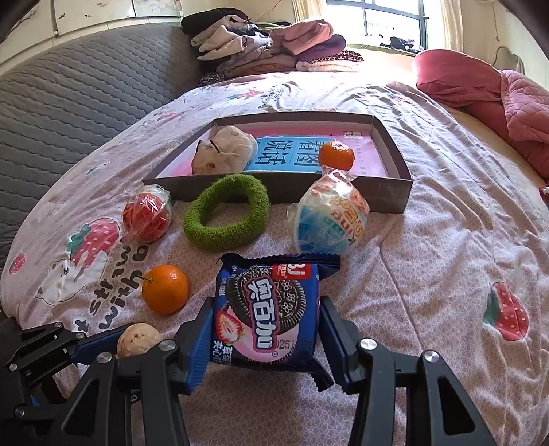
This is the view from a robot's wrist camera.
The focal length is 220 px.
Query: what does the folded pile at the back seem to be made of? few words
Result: soft fabric
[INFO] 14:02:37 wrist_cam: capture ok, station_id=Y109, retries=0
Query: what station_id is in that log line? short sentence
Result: The station_id is Y109.
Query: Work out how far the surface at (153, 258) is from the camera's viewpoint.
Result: 18.7 cm
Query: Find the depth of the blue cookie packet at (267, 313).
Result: 9.7 cm
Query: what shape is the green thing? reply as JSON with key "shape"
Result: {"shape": "ring"}
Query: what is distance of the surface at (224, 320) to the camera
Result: 9.7 cm
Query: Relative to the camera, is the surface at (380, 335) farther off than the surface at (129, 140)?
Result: No
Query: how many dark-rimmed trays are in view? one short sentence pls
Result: There is one dark-rimmed tray.
